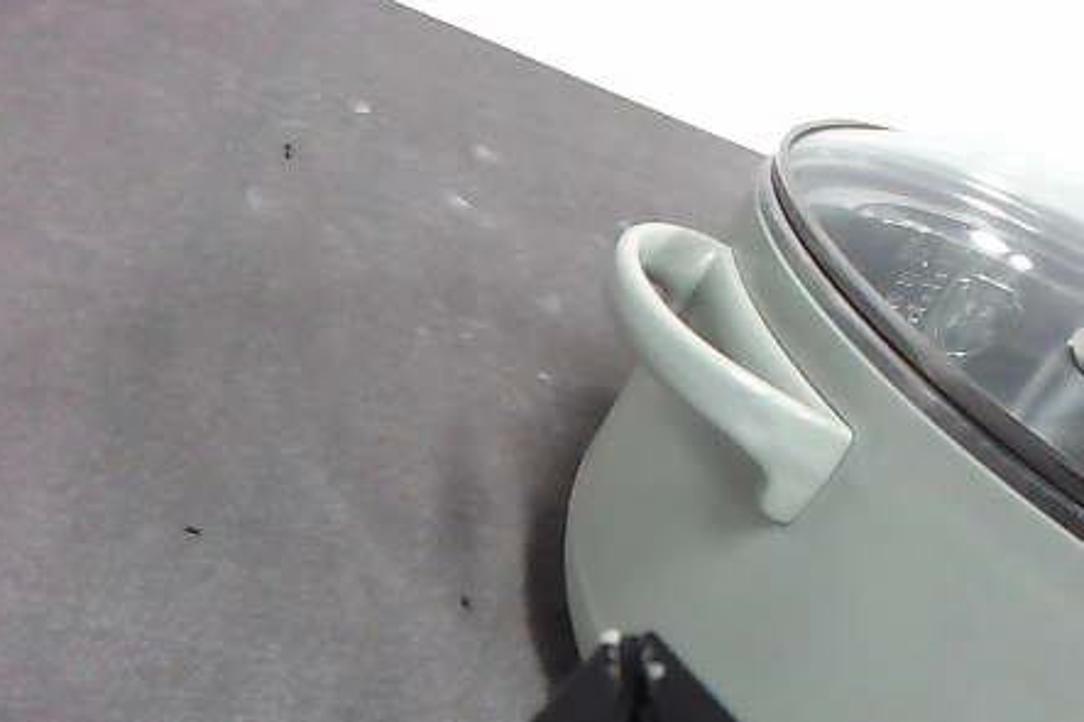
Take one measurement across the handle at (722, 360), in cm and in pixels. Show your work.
Physical size: about 6.9 cm
Endpoints: (634, 228), (812, 495)
Apparent size = sqrt((812 - 634)^2 + (495 - 228)^2) = 321 px
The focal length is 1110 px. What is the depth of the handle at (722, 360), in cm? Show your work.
Distance from the camera = focal length * physical size / apparent size = 1110 * 6.9 / 321 = 23.9 cm
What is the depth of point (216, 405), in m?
0.333
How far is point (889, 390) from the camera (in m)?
0.212
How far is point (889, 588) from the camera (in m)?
0.216
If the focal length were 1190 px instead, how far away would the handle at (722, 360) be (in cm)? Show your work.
Distance from the camera = focal length * physical size / apparent size = 1190 * 6.9 / 321 = 25.6 cm
